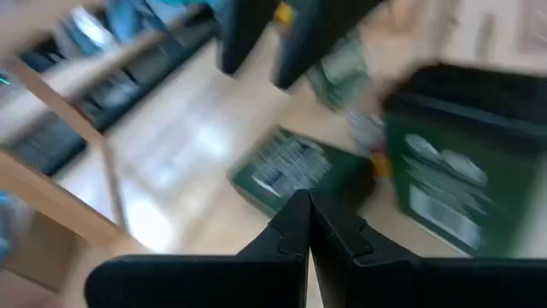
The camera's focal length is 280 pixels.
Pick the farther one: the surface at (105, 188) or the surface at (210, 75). surface at (210, 75)
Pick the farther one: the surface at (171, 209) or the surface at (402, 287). surface at (171, 209)
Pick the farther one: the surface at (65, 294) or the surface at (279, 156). surface at (65, 294)
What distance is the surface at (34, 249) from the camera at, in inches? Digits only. 8.5
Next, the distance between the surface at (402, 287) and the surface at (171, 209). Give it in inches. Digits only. 9.3
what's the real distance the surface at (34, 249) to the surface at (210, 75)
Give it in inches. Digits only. 12.8
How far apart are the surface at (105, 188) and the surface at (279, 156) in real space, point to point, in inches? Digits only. 9.1
